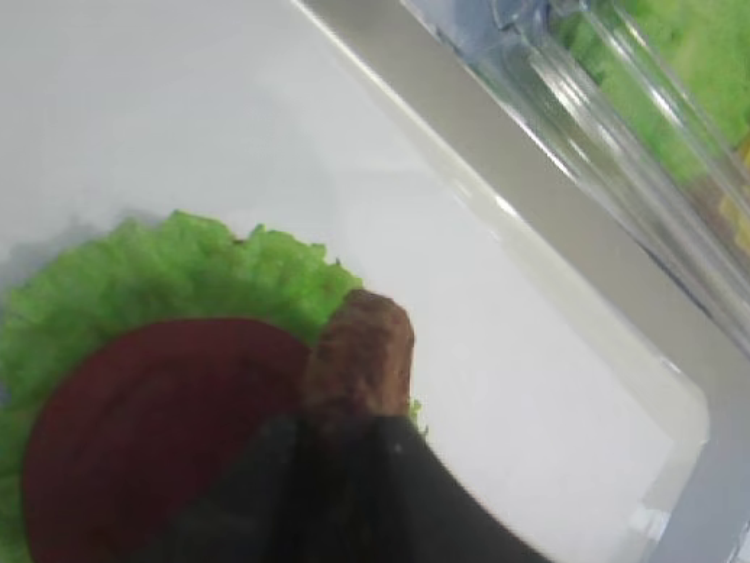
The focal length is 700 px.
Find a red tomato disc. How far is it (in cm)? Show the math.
Location: (144, 426)
Opposite edges: (26, 530), (260, 323)
Size in pixels = sqrt((260 - 26)^2 + (530 - 323)^2) = 312 px
Actual size: about 7.2 cm
Depth = focal length * actual size / size in pixels = 700 * 7.2 / 312 = 16.2 cm
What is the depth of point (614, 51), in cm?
18.9
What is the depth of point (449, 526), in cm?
8.1
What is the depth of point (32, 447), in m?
0.161
